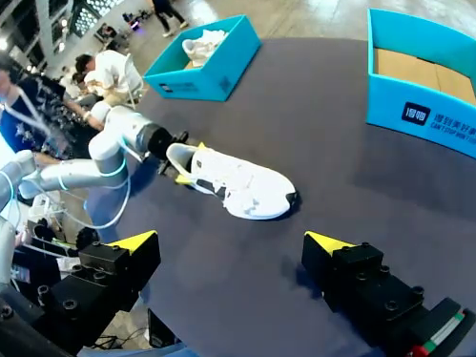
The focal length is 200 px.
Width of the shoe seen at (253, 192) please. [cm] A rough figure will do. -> Something like 9 centimeters.
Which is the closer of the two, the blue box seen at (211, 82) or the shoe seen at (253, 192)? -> The closer one is the shoe.
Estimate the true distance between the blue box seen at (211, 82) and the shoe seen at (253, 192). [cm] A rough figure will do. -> Roughly 35 centimeters.
